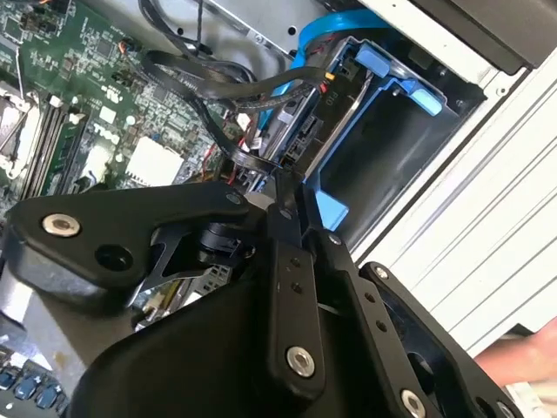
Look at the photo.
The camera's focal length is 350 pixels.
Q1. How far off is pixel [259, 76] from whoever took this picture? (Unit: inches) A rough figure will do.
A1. 12

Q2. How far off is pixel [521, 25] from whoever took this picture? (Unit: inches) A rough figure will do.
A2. 6

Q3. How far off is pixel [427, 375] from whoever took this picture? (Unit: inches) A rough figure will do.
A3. 4

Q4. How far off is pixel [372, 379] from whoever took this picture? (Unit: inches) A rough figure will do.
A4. 3

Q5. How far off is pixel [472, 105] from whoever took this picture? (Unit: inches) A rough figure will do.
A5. 6

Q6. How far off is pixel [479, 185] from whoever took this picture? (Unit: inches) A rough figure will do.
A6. 13

